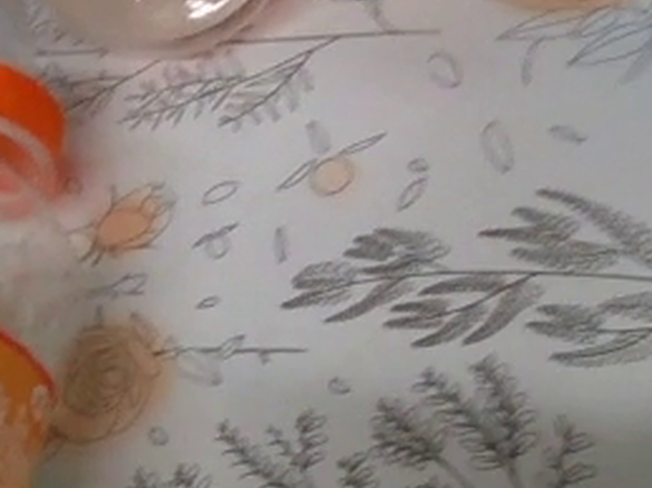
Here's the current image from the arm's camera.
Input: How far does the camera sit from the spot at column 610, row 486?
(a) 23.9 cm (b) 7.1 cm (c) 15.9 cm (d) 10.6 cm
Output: c
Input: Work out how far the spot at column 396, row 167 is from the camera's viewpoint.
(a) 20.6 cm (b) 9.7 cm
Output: a
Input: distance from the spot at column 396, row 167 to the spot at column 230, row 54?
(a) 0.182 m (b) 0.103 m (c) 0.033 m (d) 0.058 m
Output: d
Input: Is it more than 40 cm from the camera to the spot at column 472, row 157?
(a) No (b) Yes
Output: a
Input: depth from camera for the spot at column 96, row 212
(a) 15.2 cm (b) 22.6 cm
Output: b
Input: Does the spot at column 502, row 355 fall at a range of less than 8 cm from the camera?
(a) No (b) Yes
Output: a
